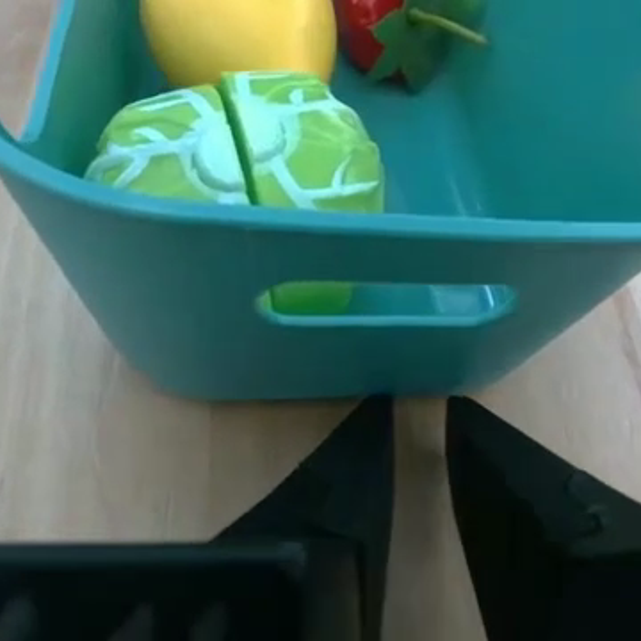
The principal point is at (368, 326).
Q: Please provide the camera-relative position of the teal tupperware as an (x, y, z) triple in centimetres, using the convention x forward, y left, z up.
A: 11.8, -4.1, 3.5
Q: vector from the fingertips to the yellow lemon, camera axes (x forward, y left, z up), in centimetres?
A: -0.4, 3.8, 7.3
